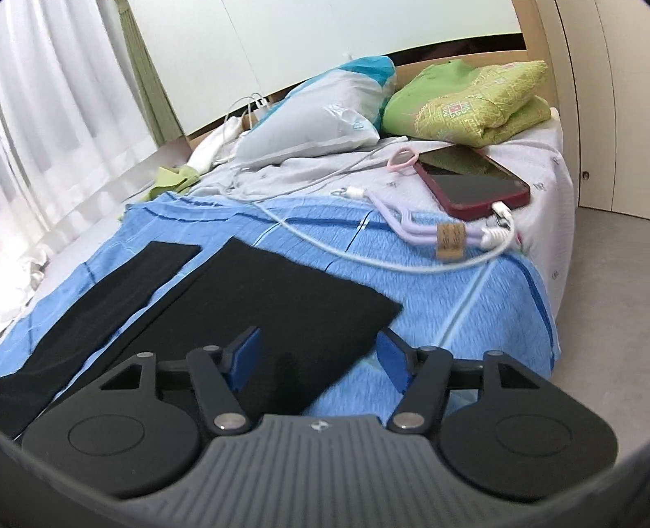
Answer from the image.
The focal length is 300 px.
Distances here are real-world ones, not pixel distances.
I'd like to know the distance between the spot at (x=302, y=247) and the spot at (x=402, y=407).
20.1 centimeters
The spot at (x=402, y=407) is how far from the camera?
6.2 centimeters
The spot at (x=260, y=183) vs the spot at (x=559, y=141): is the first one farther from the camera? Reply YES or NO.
YES
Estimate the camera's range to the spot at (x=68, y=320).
34.9 centimeters
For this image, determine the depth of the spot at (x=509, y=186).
21.0 centimeters
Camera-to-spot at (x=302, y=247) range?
25.4 centimeters
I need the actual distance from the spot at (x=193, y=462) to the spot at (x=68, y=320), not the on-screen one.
48.6 centimeters
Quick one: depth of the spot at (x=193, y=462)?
4.4 centimeters
